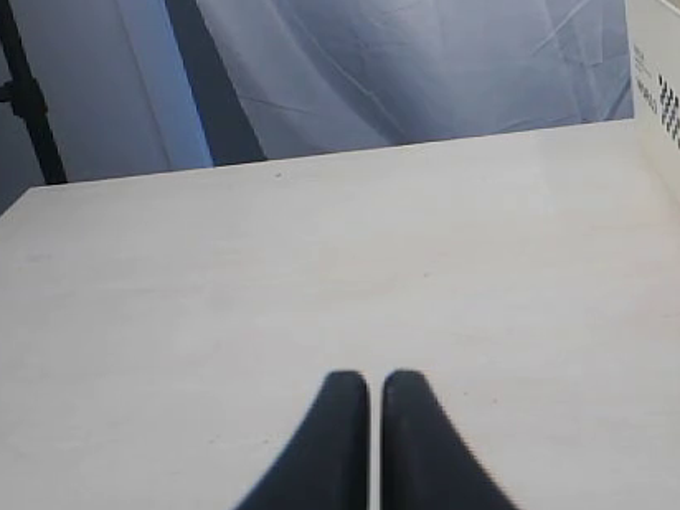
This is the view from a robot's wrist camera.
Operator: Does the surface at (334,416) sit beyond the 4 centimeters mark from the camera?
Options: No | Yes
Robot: Yes
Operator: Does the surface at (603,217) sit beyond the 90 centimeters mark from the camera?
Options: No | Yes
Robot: No
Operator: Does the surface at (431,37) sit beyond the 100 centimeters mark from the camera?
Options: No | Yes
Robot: No
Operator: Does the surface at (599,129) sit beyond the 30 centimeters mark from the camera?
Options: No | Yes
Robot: Yes
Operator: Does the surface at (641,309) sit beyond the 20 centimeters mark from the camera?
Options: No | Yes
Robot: Yes
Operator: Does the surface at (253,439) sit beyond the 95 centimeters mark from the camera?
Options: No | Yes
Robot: No
